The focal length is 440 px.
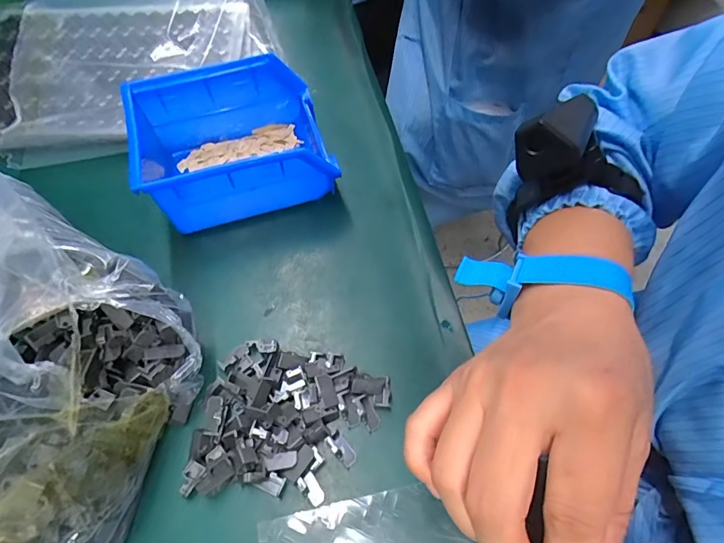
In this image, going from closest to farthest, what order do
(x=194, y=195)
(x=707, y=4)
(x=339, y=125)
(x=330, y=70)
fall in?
(x=194, y=195) → (x=339, y=125) → (x=330, y=70) → (x=707, y=4)

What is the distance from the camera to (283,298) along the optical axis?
32.4 cm

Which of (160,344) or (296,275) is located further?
(296,275)

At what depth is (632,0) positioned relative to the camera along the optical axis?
0.575 m

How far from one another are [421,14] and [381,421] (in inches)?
22.74

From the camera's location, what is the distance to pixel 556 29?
1.782ft

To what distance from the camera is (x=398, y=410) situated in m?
0.285

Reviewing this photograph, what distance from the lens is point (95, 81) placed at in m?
0.407

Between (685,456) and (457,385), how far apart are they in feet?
0.492

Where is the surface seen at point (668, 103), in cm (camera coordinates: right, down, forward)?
(17.3, -9.5, 24.8)

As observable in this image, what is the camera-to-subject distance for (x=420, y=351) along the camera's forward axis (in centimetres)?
30.5

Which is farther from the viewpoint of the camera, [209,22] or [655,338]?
[209,22]

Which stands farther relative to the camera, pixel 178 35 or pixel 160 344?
pixel 178 35

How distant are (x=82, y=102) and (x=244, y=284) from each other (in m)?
0.239

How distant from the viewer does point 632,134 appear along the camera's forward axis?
0.257 m

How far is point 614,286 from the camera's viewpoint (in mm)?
201

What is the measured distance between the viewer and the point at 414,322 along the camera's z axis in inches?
12.42

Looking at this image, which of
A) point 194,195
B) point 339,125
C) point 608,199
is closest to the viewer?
point 608,199

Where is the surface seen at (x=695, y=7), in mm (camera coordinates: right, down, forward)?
(961, -763, 1269)

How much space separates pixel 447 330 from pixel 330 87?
11.15 inches

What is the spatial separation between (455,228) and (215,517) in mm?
1090

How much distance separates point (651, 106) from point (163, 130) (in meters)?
0.350

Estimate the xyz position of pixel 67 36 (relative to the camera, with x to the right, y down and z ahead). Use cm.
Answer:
(-29.6, -23.6, 44.2)
